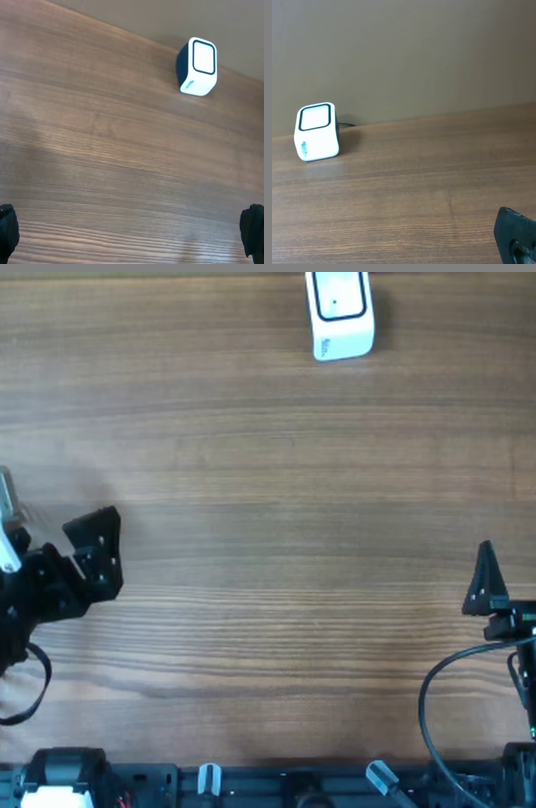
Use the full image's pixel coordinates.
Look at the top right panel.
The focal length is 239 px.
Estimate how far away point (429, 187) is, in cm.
38.1
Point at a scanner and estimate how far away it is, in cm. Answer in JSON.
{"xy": [317, 132], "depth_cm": 49.9}
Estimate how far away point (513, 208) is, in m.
0.316
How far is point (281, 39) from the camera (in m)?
0.552
